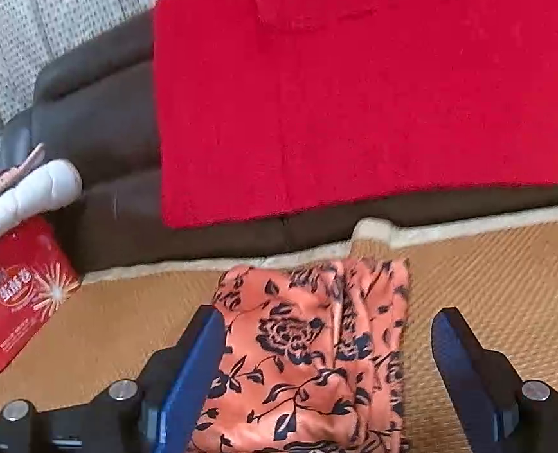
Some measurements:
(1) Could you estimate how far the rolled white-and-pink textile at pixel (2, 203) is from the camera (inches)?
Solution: 23.7
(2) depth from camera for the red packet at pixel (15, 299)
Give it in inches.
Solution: 25.4
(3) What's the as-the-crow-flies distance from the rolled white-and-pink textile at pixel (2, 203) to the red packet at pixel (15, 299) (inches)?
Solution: 7.4
